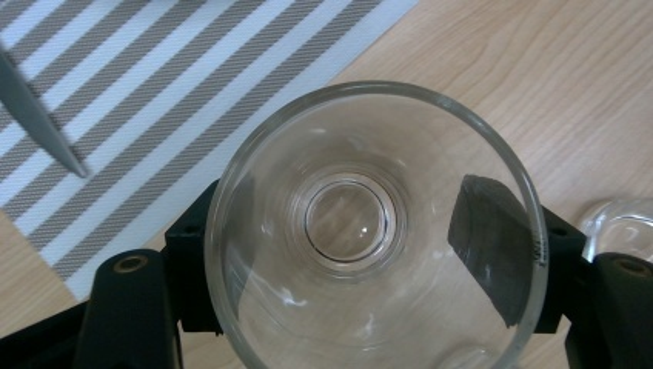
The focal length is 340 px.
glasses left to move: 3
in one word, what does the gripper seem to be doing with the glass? holding
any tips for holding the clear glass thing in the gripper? grip gently, keep it steady
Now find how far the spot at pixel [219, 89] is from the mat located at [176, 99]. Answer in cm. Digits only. 2.5
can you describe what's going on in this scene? a black gripper is holding a clear glass container, seen from above over a light wood surface. there's a grey and white striped mat at the upper left with a grey blade-like object over it. another clear glass item is partly visible at the right edge.
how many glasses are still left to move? there are 3 glasses left to move.
